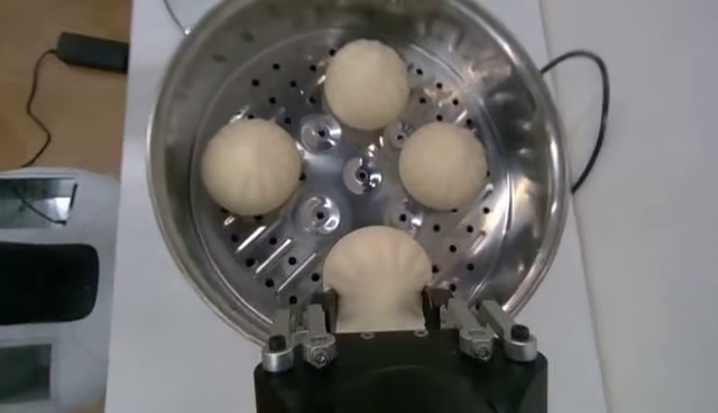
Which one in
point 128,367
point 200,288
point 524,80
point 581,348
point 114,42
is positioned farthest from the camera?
point 114,42

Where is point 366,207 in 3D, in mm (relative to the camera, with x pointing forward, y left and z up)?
(316, -3, 6)

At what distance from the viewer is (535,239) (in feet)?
0.88

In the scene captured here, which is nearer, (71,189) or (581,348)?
(581,348)

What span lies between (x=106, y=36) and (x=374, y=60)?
139.0cm

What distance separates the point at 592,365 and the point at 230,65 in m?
0.57

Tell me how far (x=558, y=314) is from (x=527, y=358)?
1.396 ft

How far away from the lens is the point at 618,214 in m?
0.46

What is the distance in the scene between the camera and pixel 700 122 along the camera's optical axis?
0.36m

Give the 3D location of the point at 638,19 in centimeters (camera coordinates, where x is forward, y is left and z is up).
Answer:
(41.7, -31.5, 22.1)

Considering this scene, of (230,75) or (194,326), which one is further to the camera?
(194,326)

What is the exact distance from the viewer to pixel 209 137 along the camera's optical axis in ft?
1.00

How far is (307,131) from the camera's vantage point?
0.32 meters

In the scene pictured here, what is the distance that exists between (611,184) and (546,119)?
25.8cm

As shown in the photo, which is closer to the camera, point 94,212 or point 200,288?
point 200,288

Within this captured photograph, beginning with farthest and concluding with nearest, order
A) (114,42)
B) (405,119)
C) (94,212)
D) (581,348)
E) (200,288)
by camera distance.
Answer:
(114,42), (94,212), (581,348), (405,119), (200,288)

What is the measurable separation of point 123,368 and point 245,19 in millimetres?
378

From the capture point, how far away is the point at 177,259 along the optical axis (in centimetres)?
21.5

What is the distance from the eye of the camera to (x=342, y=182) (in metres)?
0.32

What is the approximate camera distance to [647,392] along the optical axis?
424mm

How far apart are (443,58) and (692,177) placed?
281 millimetres

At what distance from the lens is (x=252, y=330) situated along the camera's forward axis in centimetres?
24.1

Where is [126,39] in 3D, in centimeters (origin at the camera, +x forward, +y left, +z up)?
(124.2, 80.3, 59.0)
